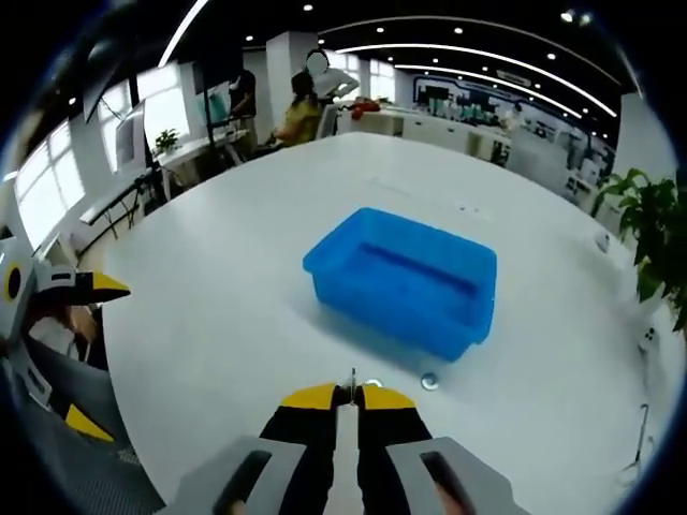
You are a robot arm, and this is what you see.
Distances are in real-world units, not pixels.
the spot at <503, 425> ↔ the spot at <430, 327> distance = 117 millimetres
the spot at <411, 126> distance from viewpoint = 2112 millimetres
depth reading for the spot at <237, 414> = 145 millimetres
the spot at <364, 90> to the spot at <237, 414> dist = 6190 millimetres
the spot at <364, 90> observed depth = 4205 millimetres
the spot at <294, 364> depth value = 182 millimetres
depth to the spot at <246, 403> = 153 millimetres
